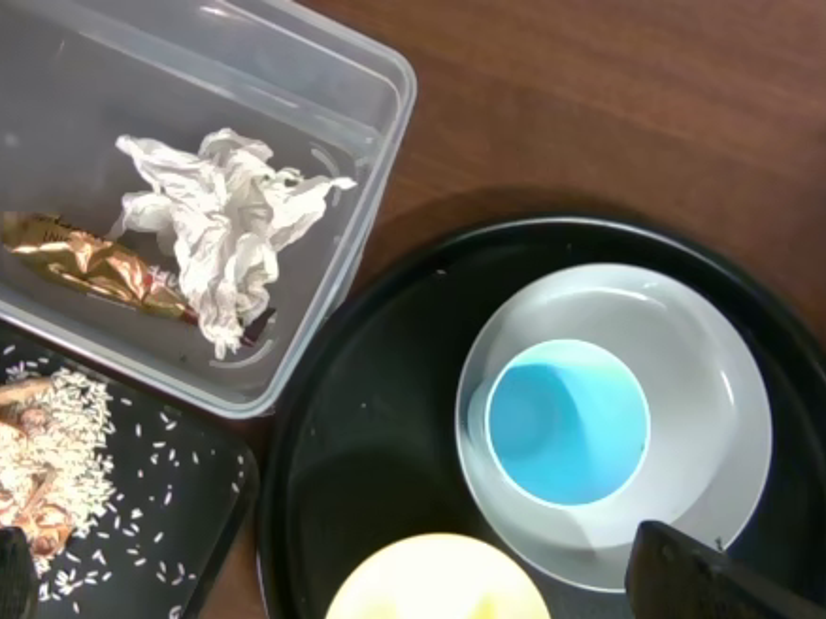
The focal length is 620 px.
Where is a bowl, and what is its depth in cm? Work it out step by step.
Pixel: (623, 308)
Edges: (467, 483), (753, 360)
Span in the image = √((753 − 467)² + (483 − 360)²) = 311 px
Real span ≈ 18.8 cm
Distance from the camera = focal length × real span ÷ span in the image = 620 × 18.8 ÷ 311 = 37.5 cm
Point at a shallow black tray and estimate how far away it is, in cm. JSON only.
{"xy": [363, 478], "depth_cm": 36.1}
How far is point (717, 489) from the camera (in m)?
0.361
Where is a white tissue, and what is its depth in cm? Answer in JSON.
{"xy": [229, 208], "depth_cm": 33.9}
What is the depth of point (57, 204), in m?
0.368
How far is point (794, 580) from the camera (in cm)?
36.5
